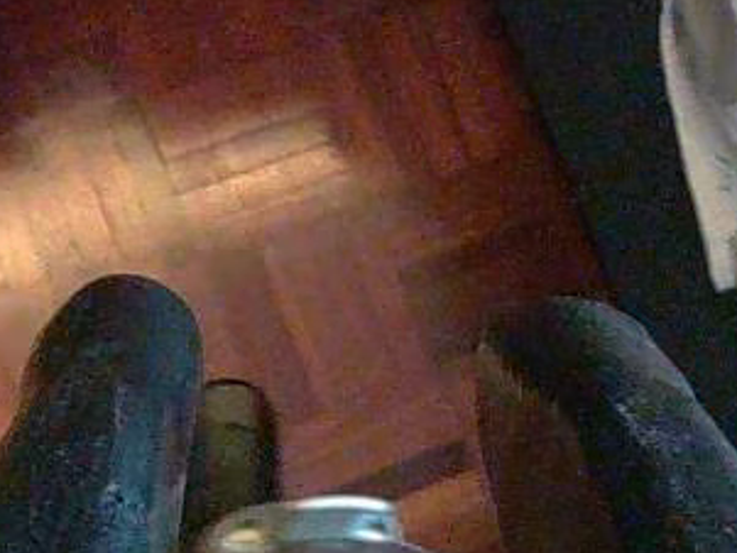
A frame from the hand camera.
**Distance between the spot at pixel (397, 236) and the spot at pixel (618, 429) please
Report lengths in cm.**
About 60.8cm.

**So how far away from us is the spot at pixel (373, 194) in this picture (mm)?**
The camera is 682mm from the spot at pixel (373, 194).

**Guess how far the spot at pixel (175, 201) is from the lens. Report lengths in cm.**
Estimated at 66.2cm.

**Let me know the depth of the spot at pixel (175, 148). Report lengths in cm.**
Estimated at 66.2cm.

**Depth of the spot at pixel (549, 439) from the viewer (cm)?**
It's roughly 8.6cm from the lens.

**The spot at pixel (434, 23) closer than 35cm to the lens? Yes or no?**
No

